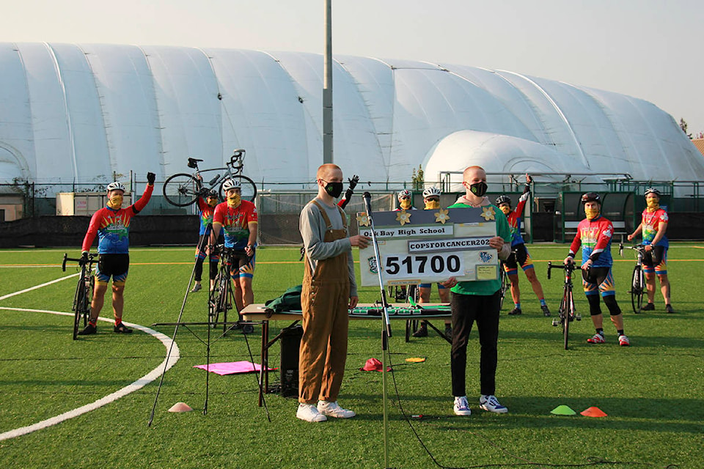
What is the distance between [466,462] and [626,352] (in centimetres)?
474

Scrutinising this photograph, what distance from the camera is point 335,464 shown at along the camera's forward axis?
4.86m

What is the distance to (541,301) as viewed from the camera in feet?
39.0

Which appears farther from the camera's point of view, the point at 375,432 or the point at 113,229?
the point at 113,229

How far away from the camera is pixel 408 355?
338 inches

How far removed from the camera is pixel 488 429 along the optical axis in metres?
5.64

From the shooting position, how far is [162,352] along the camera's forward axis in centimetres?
887

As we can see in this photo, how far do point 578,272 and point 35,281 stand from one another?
571 inches

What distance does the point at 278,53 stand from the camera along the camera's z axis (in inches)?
2106

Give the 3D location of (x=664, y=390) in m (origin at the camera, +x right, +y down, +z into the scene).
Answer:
(3.13, 1.56, 6.89)

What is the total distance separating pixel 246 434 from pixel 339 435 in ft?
2.44

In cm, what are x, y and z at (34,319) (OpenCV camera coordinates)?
(-532, 142, 1153)

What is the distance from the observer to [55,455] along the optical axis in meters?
5.08

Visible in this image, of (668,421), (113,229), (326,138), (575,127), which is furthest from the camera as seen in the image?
(575,127)

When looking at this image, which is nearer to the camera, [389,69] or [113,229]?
[113,229]

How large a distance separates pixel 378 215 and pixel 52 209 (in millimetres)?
38224

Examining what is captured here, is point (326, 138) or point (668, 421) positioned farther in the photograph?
point (326, 138)

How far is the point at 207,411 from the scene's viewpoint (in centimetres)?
616

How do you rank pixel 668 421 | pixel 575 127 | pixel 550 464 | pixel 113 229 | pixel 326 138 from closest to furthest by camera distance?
pixel 550 464, pixel 668 421, pixel 113 229, pixel 326 138, pixel 575 127

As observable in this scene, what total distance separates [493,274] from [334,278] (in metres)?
1.41

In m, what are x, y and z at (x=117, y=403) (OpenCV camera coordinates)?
(-2.20, 1.58, 6.44)

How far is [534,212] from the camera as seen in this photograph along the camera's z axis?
3569 centimetres

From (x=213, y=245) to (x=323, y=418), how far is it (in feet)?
11.8
